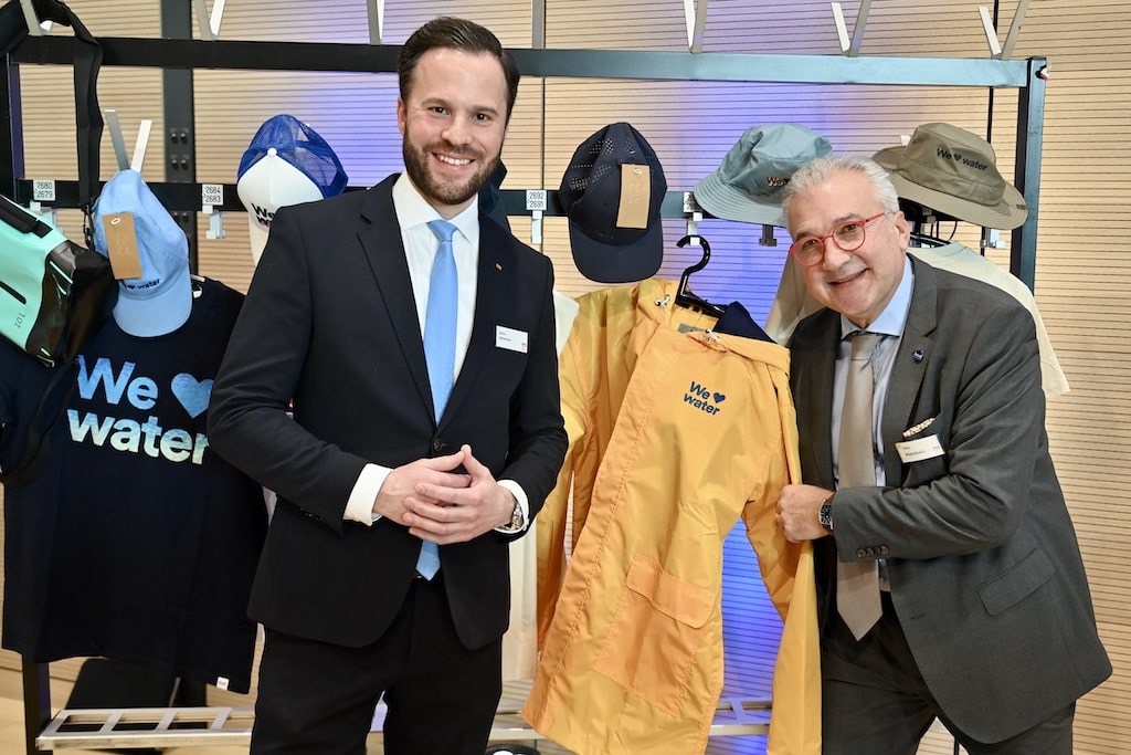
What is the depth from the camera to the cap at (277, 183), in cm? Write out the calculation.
Opposite edges: (251, 253), (346, 174)
True size parallel to the image plane ≈ 21.7 cm
Apparent size = √((346 - 251)² + (253 - 174)²) = 124 px
Focal length ≈ 1070 px
Distance from the camera = focal length · true size / apparent size = 1070 · 21.7 / 124 = 187.2 cm
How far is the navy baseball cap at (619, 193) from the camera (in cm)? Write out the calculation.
Opposite edges: (611, 123), (611, 283)
True size parallel to the image plane ≈ 28.6 cm
Apparent size = 283 - 123 = 160 px
Distance from the camera = focal length · true size / apparent size = 1070 · 28.6 / 160 = 191.3 cm
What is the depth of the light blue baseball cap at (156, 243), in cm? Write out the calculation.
Opposite edges: (120, 170), (164, 335)
True size parallel to the image plane ≈ 29.5 cm
Apparent size = √((164 - 120)² + (335 - 170)²) = 171 px
Distance from the camera = focal length · true size / apparent size = 1070 · 29.5 / 171 = 184.6 cm
